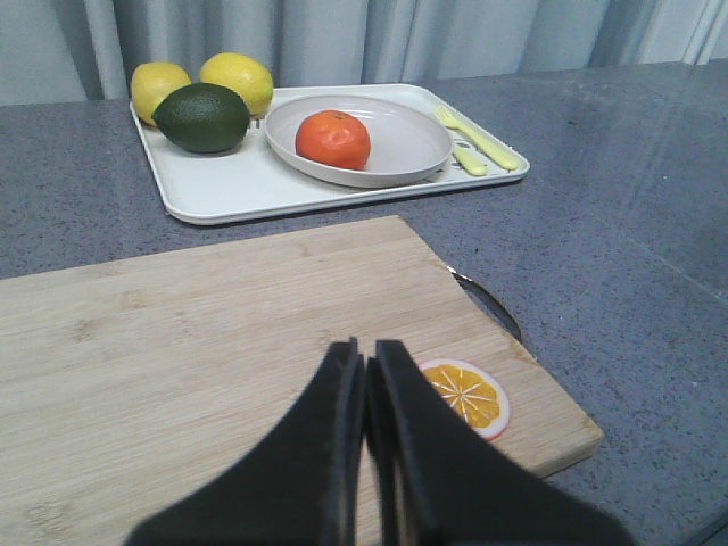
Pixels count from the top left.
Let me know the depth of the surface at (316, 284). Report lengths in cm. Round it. 39 centimetres.
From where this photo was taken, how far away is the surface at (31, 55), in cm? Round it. 58 centimetres.
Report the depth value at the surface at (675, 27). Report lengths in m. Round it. 1.06 metres.
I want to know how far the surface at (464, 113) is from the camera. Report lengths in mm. 746 millimetres.
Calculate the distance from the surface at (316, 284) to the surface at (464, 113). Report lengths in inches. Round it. 18 inches.
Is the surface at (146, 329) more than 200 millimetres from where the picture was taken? Yes.
